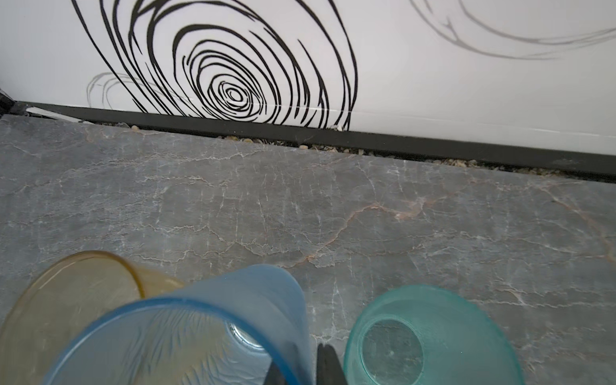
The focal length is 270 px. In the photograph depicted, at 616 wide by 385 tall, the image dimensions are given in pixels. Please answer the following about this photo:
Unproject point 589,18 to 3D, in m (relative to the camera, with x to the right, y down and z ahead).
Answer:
(0.193, -0.111, 0.194)

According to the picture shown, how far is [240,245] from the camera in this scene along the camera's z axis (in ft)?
0.912

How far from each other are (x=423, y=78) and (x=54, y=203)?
0.451 metres

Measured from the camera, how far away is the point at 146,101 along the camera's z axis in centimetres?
38.3

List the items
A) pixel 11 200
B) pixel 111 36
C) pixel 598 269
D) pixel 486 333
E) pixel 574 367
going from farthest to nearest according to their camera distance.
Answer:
pixel 11 200, pixel 111 36, pixel 598 269, pixel 574 367, pixel 486 333

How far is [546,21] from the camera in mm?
201

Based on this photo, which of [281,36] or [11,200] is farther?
[11,200]

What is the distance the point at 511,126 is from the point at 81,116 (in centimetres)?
57.0

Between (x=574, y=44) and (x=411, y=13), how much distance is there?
0.121 meters

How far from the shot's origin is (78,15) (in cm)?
29.5

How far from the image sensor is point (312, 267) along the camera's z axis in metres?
0.259

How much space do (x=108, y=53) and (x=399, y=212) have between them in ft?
1.255

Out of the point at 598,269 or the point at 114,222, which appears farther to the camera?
the point at 114,222

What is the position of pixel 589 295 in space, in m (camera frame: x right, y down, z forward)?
(0.231, 0.080, 0.221)

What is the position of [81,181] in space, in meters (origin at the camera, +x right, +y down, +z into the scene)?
(-0.291, -0.012, 0.340)

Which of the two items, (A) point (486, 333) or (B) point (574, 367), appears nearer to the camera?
(A) point (486, 333)

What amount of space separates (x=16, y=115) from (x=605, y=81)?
0.708 metres

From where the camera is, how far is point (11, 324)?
0.133 m

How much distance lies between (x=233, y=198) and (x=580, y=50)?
12.64 inches

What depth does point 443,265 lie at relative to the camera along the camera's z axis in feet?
0.803

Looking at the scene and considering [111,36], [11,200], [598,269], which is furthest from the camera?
[11,200]

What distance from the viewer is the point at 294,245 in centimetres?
27.0

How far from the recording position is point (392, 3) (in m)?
0.216
